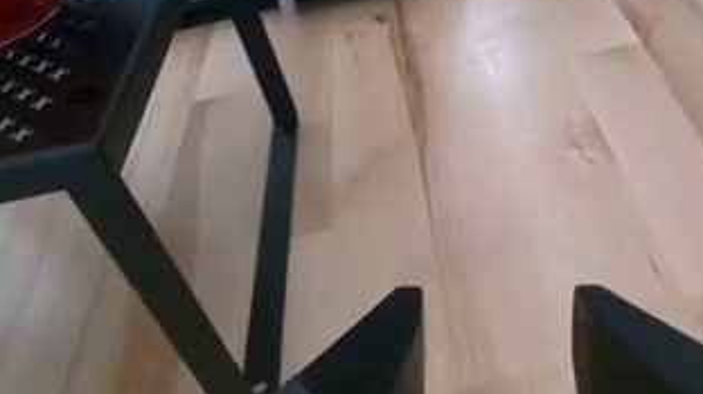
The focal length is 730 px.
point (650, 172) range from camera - 32.3cm
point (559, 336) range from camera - 26.9cm
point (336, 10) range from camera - 53.8cm
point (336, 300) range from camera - 31.4cm
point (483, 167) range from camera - 35.7cm
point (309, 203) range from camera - 37.1cm
